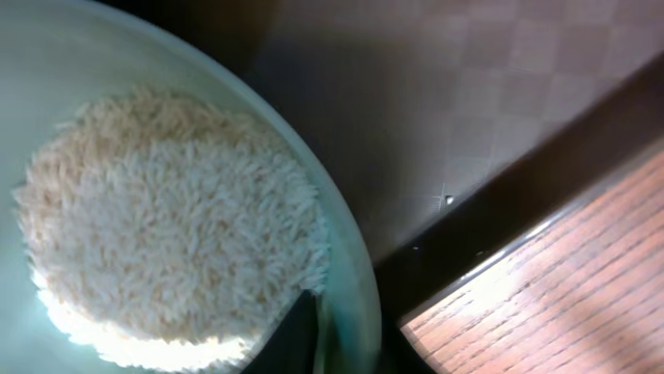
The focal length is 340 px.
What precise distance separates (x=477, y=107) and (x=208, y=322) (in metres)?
0.100

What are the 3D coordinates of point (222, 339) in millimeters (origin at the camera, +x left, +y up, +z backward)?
(34, -45, -100)

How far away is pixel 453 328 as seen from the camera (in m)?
0.120

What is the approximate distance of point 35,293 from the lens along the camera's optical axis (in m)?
0.099

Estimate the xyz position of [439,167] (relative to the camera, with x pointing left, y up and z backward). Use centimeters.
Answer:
(-3.1, 0.6, -10.1)

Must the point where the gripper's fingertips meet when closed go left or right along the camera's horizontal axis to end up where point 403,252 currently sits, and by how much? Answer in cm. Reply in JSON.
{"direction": "right", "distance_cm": 2.3}

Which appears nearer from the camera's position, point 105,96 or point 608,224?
point 105,96

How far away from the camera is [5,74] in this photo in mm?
81

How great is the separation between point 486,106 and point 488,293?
6.3cm

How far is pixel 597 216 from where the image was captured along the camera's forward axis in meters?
0.105

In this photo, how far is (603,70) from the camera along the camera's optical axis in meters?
0.091

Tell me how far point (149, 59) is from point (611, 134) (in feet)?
0.407

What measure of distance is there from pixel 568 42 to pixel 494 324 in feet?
0.303

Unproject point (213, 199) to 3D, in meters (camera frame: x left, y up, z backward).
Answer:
(0.032, -0.003, -0.089)

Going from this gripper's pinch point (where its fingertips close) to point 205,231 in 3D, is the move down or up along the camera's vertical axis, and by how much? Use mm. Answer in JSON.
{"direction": "up", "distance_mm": 22}

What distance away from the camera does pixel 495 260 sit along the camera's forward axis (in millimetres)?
109

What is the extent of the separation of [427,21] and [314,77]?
0.034 meters

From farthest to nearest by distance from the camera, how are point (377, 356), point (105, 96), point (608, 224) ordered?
point (608, 224) → point (105, 96) → point (377, 356)

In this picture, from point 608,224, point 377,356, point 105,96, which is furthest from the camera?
point 608,224

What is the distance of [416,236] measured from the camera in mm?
108

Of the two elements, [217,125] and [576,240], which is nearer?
[217,125]

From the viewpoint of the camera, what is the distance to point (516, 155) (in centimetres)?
9.9

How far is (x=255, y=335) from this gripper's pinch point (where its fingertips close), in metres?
0.025

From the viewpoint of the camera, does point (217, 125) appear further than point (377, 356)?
Yes

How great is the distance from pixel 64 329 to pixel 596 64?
17.3cm

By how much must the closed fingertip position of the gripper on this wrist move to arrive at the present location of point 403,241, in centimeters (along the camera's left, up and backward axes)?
(-2.3, 1.6, -1.3)

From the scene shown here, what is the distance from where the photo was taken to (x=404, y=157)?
101 millimetres
